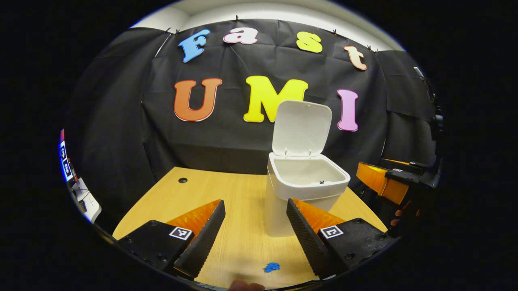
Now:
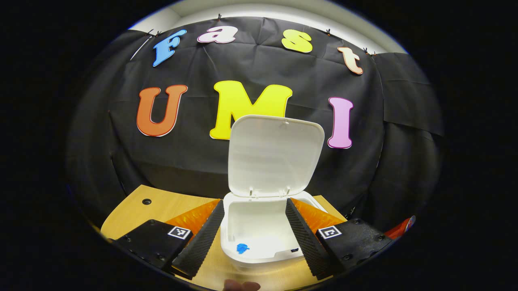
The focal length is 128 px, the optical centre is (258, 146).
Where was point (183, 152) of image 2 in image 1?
[221, 133]
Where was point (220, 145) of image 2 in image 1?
[253, 126]
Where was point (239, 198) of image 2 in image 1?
[278, 156]
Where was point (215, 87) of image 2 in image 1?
[247, 81]
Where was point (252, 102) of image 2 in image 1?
[277, 93]
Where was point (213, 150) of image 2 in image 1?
[247, 130]
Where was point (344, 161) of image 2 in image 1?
[353, 143]
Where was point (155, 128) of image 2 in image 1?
[193, 114]
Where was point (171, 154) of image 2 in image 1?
[209, 136]
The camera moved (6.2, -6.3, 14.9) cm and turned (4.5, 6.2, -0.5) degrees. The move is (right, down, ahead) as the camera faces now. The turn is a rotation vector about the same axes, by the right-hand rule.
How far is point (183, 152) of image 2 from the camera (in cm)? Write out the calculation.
In image 1: (221, 133)
Lens distortion: too large to triangulate
Depth ≈ 52.0 cm
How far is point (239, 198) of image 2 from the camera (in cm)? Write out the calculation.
In image 1: (278, 156)
Lens distortion: too large to triangulate
Depth ≈ 26.1 cm
